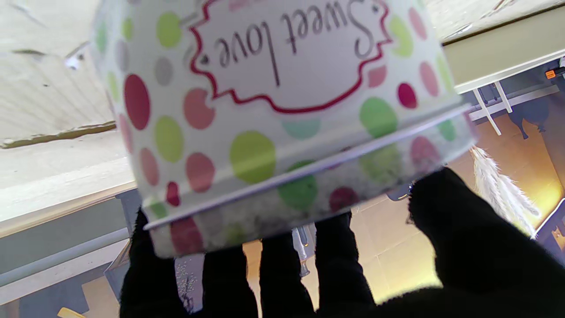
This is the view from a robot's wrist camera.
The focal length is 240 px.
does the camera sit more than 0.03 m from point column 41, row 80 yes
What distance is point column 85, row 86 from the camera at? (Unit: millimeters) That's 98 mm.
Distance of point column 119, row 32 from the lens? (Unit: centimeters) About 6.2 cm.
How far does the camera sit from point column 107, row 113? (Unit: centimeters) 13.0 cm or so.
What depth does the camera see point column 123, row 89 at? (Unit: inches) About 2.6 in from the camera.
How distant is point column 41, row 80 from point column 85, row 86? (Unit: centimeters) My estimate is 1.5 cm.
